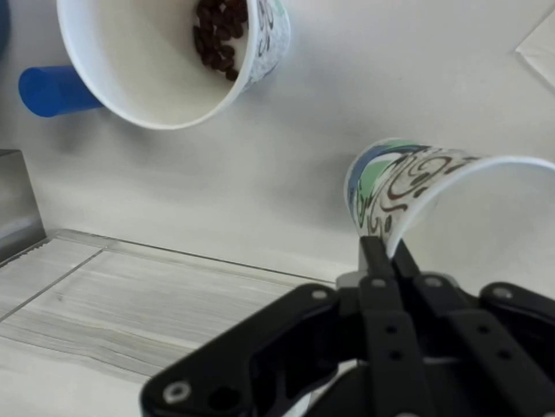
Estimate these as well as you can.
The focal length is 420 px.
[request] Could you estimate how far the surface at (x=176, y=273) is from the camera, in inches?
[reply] 13.1 in.
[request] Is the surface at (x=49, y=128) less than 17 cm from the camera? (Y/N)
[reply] N.
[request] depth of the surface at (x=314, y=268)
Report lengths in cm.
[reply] 32.6 cm.
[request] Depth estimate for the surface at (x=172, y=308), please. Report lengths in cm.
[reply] 29.4 cm.
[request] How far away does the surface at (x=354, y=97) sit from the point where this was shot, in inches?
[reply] 10.8 in.
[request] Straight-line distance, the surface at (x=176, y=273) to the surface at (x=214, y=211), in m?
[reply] 0.056 m.
